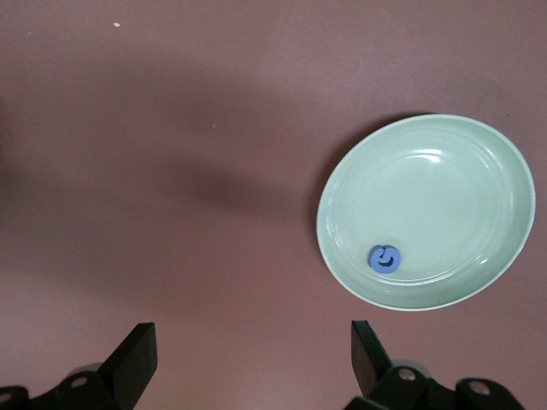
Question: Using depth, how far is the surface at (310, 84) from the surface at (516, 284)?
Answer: Around 12.0 inches.

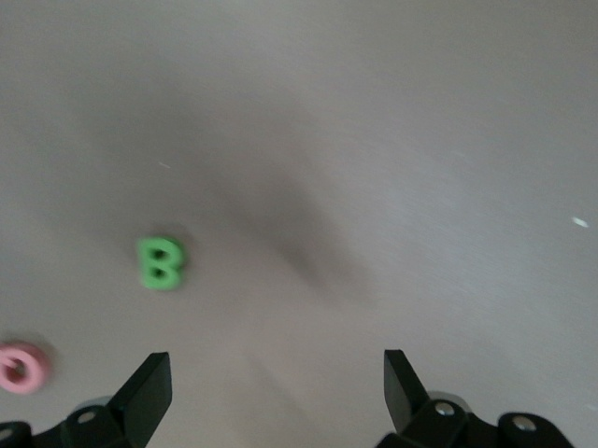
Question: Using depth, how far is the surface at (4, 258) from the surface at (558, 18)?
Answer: Around 14.1 inches.

